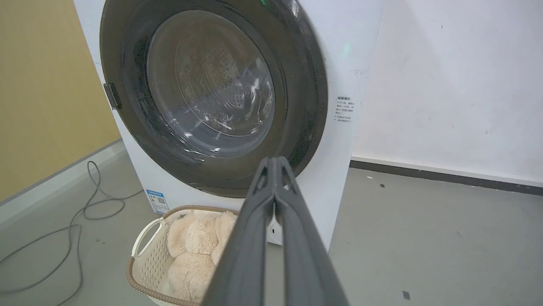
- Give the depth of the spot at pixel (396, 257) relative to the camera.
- approximately 618 mm
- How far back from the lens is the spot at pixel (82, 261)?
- approximately 620 mm
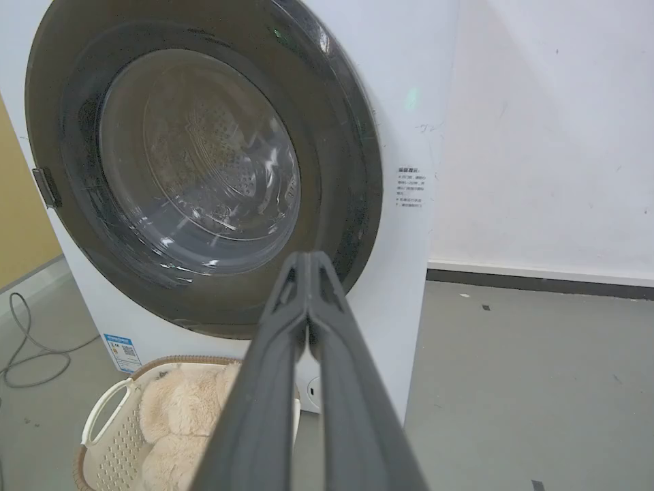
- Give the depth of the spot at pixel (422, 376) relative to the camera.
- approximately 727 mm
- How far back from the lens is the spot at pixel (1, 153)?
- approximately 855 mm
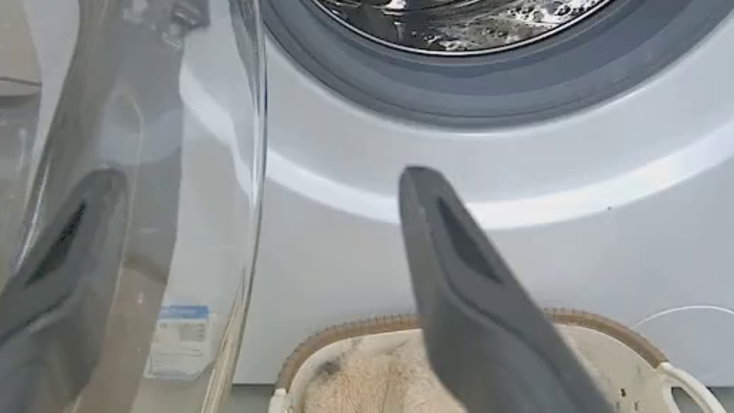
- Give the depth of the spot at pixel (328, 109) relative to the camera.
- approximately 490 mm
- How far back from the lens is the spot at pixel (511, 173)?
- approximately 532 mm
